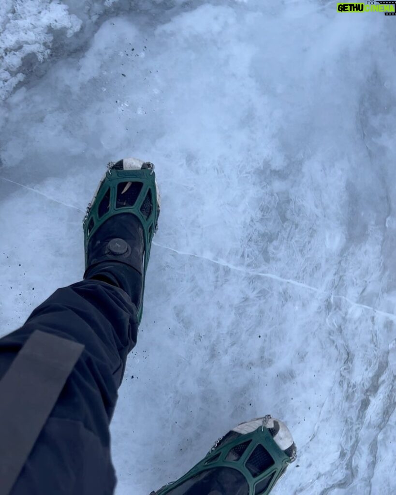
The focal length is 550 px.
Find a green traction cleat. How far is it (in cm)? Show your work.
Position in the image: (124, 199)
Edges: (130, 158), (139, 323)
Apparent size = sqrt((139 - 130)^2 + (323 - 158)^2) = 165 px
True size: about 26.0 cm
Distance from the camera = focal length * true size / apparent size = 550 * 26.0 / 165 = 86.7 cm
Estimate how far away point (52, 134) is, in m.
0.862
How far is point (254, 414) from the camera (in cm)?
89.9
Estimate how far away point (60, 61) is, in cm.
86.3
